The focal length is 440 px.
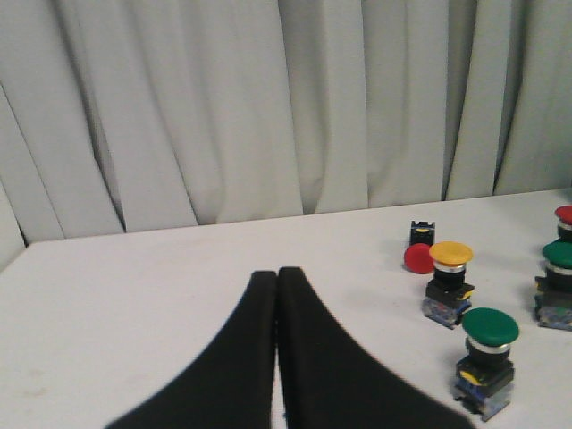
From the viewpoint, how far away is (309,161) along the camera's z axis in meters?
0.658

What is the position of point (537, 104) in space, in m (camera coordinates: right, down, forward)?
(0.367, -0.132, 0.646)

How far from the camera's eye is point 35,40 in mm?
546

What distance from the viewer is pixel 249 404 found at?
0.205ft

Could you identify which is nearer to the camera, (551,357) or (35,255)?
(551,357)

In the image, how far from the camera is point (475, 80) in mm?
622

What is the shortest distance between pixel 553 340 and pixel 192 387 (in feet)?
1.382

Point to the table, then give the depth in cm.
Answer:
(134,296), 51.0 cm

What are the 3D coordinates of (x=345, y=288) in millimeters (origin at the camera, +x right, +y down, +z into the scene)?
(66, 104, 491)

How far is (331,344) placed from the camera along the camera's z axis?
0.079m

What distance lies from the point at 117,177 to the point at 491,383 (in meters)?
0.522

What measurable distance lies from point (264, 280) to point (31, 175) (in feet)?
2.024

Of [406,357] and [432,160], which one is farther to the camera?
[432,160]

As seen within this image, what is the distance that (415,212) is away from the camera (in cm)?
66.7

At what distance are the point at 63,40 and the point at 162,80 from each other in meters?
0.128

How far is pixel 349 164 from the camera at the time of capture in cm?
65.1

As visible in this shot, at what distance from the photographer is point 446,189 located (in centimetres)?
70.3
